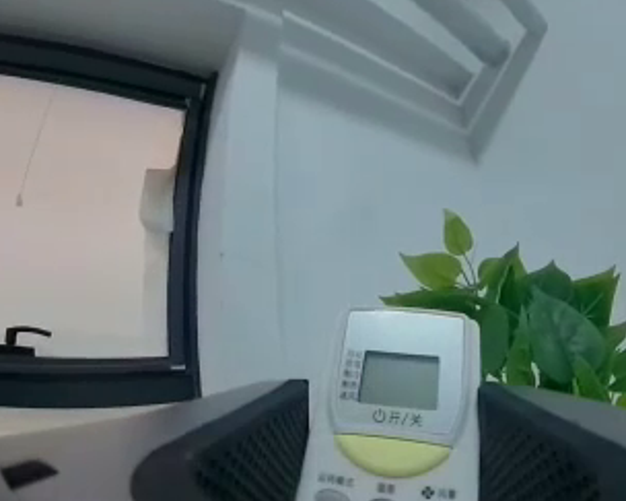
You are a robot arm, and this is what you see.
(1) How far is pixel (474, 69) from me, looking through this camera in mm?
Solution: 1188
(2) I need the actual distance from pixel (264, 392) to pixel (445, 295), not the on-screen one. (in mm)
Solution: 208
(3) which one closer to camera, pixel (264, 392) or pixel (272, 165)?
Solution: pixel (264, 392)
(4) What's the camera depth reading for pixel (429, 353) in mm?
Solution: 90
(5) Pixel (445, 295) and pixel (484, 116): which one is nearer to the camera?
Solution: pixel (445, 295)
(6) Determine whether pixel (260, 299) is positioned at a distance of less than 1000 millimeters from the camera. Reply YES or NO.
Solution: YES.
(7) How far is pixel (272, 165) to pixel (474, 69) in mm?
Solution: 1175
